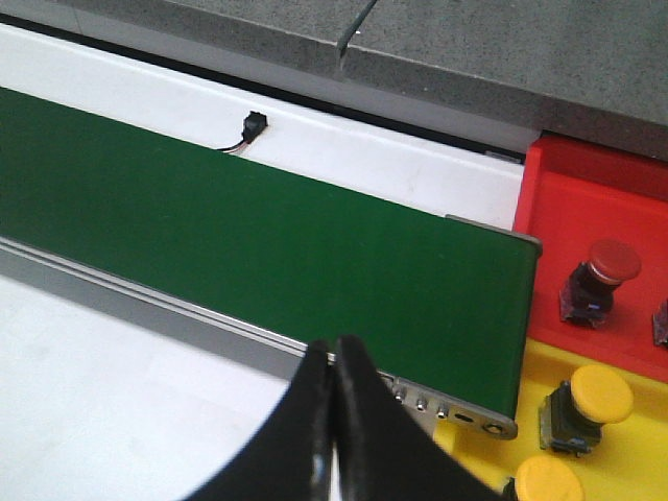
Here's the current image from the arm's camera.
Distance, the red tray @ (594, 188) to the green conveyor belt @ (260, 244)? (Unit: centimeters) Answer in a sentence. Measured in 3D, the distance from the red tray @ (594, 188) to the green conveyor belt @ (260, 244) is 36.7 centimetres.
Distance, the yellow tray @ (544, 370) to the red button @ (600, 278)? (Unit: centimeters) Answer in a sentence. Measured in 3D, the distance from the yellow tray @ (544, 370) to the red button @ (600, 278) is 8.2 centimetres.
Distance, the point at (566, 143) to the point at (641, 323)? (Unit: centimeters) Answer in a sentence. Measured in 3D, the distance from the point at (566, 143) to the point at (641, 323) is 19.1 centimetres.
